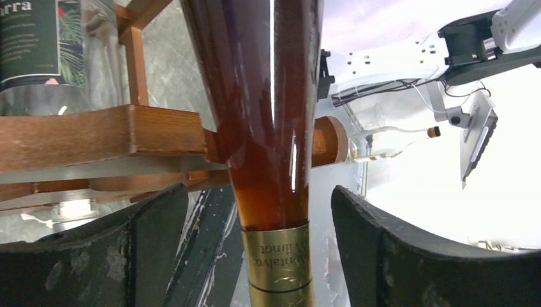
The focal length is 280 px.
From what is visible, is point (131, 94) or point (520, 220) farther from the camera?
point (520, 220)

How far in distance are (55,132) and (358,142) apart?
909 millimetres

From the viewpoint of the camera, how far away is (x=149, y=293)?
0.332ft

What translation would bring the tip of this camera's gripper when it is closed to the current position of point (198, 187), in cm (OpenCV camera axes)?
(-5.8, 1.1, 9.8)

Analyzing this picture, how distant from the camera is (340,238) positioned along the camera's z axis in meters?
0.123

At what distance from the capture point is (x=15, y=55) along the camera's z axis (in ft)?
0.695

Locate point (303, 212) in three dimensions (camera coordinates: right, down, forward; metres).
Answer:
(0.014, 0.023, 0.114)

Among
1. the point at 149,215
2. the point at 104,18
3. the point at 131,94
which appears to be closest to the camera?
the point at 149,215

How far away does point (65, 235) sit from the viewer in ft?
0.257

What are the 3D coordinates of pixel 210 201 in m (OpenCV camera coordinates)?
(-0.090, 0.070, 0.416)

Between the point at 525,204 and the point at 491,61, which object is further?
the point at 525,204

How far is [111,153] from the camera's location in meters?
0.076

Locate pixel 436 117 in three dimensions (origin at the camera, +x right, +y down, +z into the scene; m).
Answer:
(0.500, -0.113, 0.818)

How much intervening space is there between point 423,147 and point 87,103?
0.943 meters

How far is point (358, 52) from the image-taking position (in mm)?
453

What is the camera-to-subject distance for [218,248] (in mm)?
405

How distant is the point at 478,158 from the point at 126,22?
2.367 ft

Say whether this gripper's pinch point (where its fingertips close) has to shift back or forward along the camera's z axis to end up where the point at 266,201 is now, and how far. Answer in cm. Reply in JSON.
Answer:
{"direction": "back", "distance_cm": 4.1}

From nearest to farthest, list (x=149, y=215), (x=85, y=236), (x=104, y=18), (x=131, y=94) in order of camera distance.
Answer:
(x=85, y=236) → (x=149, y=215) → (x=104, y=18) → (x=131, y=94)

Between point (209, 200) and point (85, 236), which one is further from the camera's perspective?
point (209, 200)

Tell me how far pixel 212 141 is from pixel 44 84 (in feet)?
0.629

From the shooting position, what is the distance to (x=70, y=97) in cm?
22.5

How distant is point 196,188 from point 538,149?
979 millimetres

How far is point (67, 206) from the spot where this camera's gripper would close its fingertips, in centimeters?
18.9

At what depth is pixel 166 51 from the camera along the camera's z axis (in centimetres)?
40.8

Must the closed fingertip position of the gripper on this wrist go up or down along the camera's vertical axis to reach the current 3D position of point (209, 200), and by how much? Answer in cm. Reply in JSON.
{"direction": "down", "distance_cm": 5.0}

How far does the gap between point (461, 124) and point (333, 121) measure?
77.4cm
